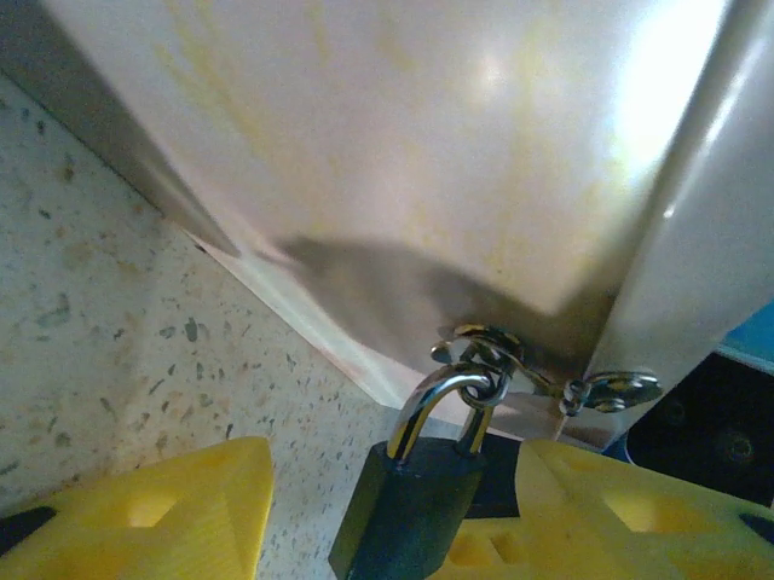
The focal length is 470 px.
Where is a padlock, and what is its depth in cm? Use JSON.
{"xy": [417, 482], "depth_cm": 8.6}
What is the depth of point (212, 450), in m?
0.082
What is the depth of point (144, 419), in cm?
8.4
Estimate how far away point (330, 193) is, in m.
0.063
